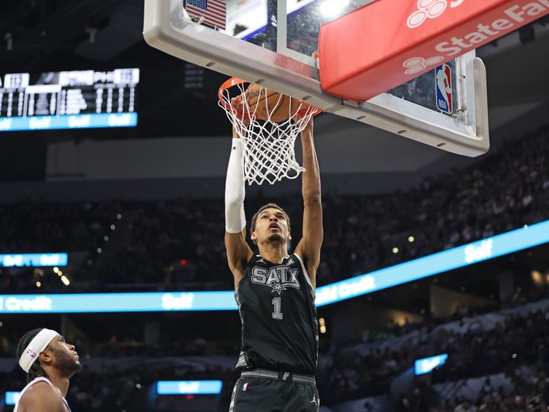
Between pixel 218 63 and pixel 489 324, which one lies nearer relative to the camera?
pixel 218 63

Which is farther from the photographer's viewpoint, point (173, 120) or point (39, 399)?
point (173, 120)

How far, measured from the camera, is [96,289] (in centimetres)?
1763

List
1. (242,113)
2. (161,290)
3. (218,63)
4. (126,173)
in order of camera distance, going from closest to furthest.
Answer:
(218,63) → (242,113) → (161,290) → (126,173)

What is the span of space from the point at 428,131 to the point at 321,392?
1230cm

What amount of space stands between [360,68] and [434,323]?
12.5 metres

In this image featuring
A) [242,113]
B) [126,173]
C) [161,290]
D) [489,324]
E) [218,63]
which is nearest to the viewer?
[218,63]

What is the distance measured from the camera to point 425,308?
19232 mm

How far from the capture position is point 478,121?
4.58 meters

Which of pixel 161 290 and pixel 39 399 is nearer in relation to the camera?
pixel 39 399

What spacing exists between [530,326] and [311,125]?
9935 mm

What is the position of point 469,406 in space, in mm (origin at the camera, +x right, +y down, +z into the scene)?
(3085, 3183, 12971)

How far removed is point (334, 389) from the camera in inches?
618

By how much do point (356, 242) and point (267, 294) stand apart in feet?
46.9

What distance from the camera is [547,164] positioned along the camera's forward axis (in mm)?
15291

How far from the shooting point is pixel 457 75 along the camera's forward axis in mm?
4594

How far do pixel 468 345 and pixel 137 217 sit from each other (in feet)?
29.5

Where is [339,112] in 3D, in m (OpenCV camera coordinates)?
(0.33, -0.47, 4.15)

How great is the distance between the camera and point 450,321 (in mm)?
15473

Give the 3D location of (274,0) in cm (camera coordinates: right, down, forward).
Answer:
(0, -103, 411)

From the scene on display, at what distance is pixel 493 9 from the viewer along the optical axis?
136 inches

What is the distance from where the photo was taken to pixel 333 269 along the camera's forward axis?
17.8 meters

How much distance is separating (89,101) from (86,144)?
754cm
